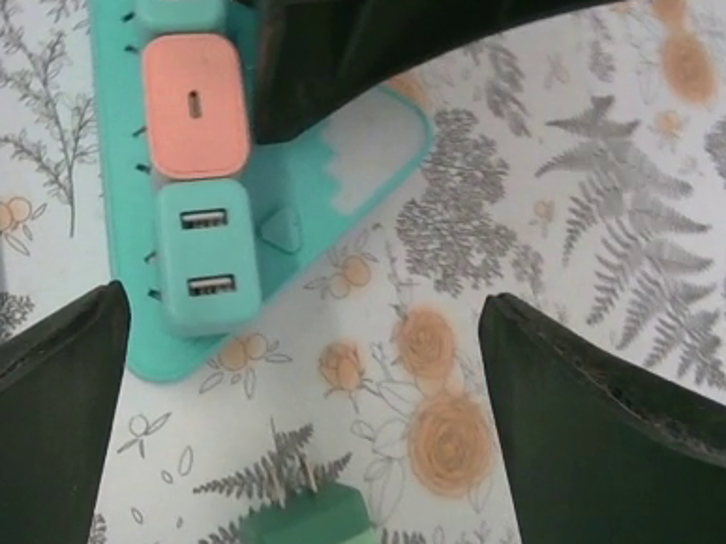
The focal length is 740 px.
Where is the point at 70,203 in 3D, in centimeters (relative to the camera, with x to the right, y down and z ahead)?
(-10.5, -2.4, 25.6)

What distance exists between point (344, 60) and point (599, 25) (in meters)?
0.235

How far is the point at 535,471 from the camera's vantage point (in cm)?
11.8

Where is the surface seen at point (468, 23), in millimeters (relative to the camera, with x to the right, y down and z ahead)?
(28, -67, 195)

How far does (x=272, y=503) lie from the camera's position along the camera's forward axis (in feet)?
0.896

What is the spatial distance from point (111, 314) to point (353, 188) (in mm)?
131

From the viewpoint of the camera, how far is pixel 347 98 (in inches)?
8.69

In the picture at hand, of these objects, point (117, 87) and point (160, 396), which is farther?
point (160, 396)

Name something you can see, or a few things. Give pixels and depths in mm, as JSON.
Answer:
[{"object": "teal socket strip", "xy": [368, 177], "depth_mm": 257}, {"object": "salmon plug", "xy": [196, 107], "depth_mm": 198}]

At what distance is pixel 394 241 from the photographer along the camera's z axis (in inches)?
12.29

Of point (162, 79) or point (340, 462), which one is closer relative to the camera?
point (162, 79)

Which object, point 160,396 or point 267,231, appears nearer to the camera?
point 267,231

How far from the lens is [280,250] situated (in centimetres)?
24.2

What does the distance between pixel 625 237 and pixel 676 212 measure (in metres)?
0.039

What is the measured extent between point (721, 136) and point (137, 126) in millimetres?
326

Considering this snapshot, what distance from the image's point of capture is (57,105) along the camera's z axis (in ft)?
0.847

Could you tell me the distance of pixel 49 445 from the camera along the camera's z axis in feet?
0.348

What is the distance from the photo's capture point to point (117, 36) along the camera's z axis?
0.232 meters
